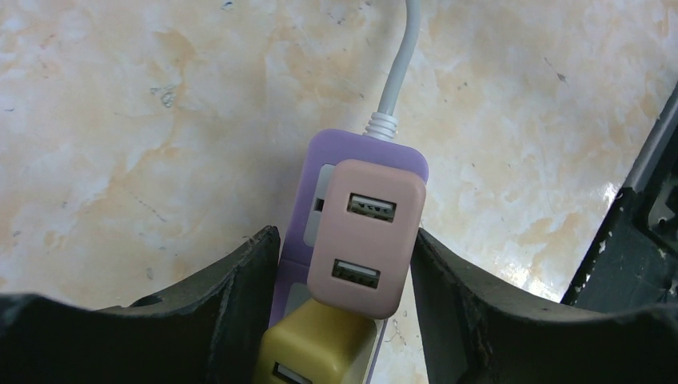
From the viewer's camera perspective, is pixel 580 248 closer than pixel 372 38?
No

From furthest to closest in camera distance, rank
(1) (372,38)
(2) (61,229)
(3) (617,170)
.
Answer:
(3) (617,170)
(1) (372,38)
(2) (61,229)

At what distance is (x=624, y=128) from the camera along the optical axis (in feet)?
0.810

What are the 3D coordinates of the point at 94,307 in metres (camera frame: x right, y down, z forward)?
(-0.121, 0.056, 0.165)

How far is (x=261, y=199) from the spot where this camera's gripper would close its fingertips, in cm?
5.6

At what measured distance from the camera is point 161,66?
17.0 centimetres

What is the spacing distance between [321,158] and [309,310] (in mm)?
57

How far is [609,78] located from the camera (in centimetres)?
24.5

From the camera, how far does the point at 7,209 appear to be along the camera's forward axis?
6.03 inches

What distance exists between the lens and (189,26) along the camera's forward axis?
0.174 m

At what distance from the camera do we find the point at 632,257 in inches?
9.55

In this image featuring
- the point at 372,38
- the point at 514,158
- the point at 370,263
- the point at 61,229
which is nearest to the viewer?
the point at 370,263

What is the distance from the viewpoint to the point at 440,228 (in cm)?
20.8

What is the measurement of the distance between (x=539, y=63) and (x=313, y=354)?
0.235 m

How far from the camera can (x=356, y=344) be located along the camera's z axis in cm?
9.5

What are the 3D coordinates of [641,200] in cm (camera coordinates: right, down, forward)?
(21.3, 0.6, 24.5)

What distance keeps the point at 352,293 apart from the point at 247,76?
13.7cm

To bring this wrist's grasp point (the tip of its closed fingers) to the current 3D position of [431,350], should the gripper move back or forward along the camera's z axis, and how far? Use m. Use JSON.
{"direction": "back", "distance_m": 0.032}

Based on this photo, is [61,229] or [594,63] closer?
[61,229]

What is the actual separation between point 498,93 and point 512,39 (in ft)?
0.125

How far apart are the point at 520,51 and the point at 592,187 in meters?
0.107

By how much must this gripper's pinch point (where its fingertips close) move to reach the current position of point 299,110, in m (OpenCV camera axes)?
(-0.025, -0.063, 0.038)

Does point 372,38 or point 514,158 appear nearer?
point 372,38

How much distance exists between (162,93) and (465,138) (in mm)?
172

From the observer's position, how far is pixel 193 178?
0.173 meters

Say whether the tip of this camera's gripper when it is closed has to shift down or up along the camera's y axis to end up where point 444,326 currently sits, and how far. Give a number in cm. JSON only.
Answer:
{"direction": "down", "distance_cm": 2.1}

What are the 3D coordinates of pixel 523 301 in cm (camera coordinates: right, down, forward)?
(3.9, 2.4, 7.5)
